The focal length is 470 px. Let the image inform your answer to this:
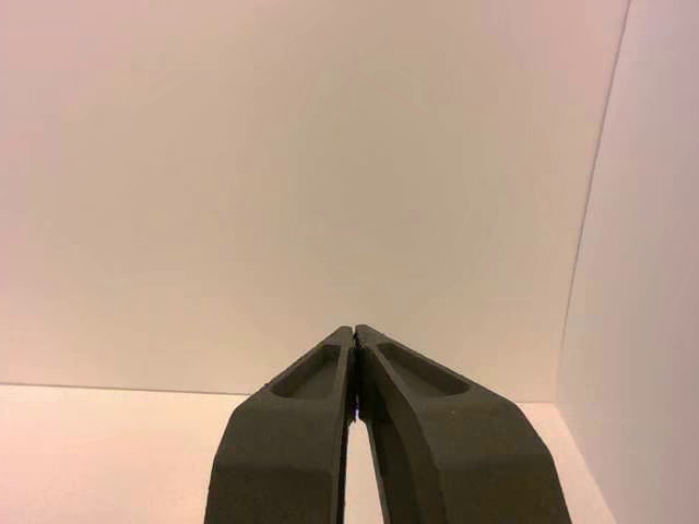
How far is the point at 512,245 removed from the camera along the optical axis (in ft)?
1.917

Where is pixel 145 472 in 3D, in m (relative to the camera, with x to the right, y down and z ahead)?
(-0.254, 0.262, 0.566)

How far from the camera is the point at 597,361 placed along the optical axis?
22.09 inches

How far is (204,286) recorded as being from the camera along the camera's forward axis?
61.2 cm

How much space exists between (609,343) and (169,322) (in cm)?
55.4

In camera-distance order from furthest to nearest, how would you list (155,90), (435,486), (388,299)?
1. (388,299)
2. (155,90)
3. (435,486)

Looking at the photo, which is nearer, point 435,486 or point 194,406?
point 435,486

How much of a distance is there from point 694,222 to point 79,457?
0.733 meters

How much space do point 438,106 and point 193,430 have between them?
1.722 ft

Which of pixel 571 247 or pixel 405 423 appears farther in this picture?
pixel 571 247

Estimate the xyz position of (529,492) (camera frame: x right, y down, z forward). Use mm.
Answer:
(27, 35, 71)

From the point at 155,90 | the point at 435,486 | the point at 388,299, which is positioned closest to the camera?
the point at 435,486

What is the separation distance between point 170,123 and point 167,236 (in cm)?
14.1

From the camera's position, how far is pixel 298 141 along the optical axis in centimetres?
53.8

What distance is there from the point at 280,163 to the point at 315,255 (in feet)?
0.407

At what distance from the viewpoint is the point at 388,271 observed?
1.960ft

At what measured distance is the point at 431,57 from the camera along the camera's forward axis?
0.506m

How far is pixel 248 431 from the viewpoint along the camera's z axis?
7.5cm

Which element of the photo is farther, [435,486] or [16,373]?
[16,373]

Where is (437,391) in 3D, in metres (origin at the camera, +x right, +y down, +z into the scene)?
(0.017, 0.026, 0.093)

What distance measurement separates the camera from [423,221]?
57.3 cm

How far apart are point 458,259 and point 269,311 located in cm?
25.7

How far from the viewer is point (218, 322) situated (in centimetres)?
63.3
